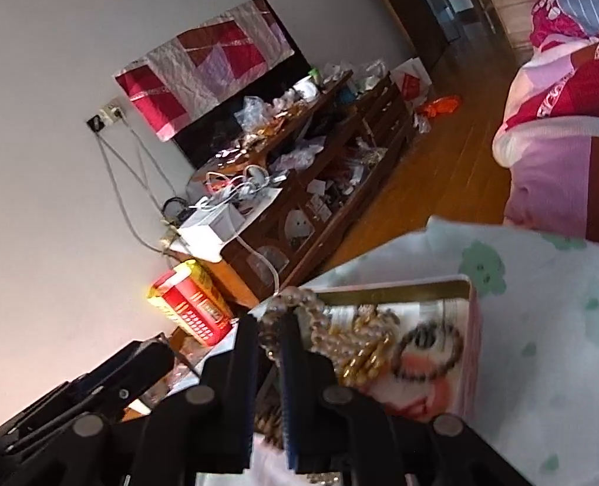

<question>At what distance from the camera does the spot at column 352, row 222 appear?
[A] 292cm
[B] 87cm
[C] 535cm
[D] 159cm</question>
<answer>D</answer>
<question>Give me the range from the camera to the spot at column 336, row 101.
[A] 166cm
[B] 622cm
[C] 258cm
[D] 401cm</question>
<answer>A</answer>
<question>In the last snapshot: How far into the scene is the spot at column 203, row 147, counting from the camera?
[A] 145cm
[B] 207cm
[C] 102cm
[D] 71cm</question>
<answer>A</answer>
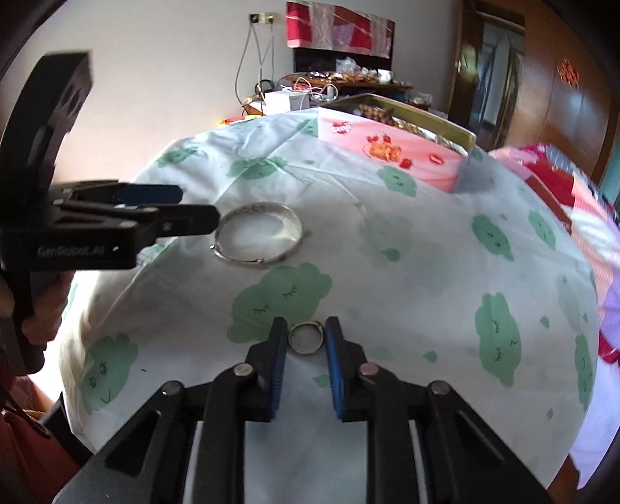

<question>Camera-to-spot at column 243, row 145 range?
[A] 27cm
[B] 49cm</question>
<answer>A</answer>
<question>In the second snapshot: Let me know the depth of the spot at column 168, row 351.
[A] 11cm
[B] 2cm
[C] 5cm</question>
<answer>A</answer>
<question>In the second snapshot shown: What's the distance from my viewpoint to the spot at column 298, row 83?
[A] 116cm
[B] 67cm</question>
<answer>A</answer>
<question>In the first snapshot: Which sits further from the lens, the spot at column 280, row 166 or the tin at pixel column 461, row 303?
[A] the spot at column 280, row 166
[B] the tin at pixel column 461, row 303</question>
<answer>A</answer>
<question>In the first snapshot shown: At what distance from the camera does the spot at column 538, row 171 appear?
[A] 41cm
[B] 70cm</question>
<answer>A</answer>
